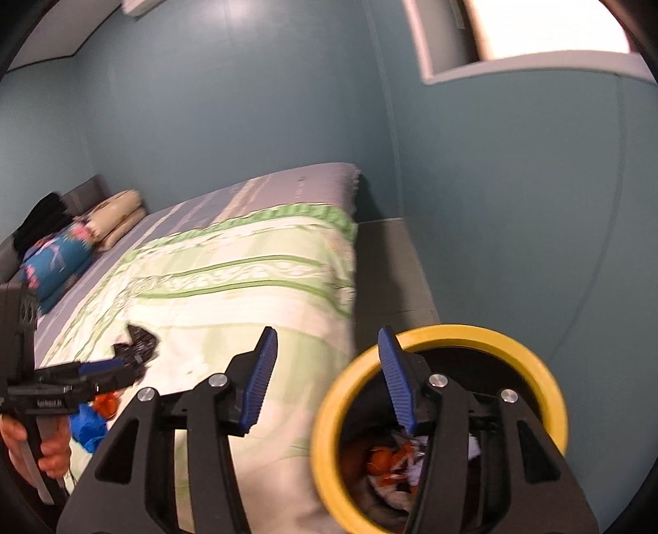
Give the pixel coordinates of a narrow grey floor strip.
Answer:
(387, 267)

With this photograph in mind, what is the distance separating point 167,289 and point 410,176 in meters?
1.16

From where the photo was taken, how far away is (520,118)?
23.3 cm

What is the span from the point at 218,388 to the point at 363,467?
38.1cm

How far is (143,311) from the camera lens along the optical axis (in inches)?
20.18

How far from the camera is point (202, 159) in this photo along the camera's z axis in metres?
1.54

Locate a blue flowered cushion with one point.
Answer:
(57,263)

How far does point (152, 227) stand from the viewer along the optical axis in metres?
1.34

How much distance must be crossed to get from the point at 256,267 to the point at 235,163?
4.435ft

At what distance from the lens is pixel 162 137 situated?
1420mm

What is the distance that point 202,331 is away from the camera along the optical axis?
403mm

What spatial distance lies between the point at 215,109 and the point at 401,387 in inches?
72.10

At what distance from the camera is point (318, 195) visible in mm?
963

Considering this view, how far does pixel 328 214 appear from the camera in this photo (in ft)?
2.60

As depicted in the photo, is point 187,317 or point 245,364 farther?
point 187,317

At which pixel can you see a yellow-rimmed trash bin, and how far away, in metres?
[535, 357], 0.203 metres

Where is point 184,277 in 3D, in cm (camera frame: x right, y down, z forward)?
(-38.2, 2.7, 59.1)

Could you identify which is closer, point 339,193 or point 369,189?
point 339,193

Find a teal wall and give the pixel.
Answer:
[514, 206]

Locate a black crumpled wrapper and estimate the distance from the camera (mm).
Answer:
[137, 345], 366 mm

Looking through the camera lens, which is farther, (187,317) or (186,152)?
(186,152)

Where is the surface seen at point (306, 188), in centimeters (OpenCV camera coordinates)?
(-9.9, -34.6, 107.7)
